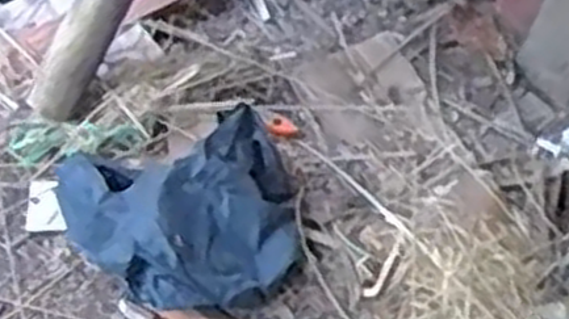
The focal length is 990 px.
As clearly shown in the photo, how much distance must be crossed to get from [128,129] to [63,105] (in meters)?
0.076

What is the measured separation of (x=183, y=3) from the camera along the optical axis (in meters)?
1.212

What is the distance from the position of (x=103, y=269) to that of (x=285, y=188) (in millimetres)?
208

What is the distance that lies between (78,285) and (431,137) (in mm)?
432

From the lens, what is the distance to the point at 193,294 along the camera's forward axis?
36.68 inches

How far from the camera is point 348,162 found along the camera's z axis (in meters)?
1.102

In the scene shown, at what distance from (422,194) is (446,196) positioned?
2.5cm

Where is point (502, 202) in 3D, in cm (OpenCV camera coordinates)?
(22.9, 4.6, 106.6)

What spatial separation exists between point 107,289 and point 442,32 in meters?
0.524

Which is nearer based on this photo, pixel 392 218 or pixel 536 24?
pixel 392 218

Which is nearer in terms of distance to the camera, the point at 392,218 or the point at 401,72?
the point at 392,218

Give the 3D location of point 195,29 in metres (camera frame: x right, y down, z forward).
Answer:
(-0.108, -0.157, 1.197)

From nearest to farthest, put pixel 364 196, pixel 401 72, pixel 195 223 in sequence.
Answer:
pixel 195 223, pixel 364 196, pixel 401 72

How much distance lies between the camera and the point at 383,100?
115.5 centimetres

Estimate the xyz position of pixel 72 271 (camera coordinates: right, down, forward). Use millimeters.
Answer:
(-215, 114, 989)

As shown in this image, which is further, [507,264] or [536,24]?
[536,24]

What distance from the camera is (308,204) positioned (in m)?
1.053

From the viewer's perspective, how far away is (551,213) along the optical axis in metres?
1.077

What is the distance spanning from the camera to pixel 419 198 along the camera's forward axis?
105.2cm

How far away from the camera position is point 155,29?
3.795 ft

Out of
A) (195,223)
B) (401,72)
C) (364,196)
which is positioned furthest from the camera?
(401,72)

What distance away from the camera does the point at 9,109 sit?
1.093m

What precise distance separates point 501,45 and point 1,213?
621 mm
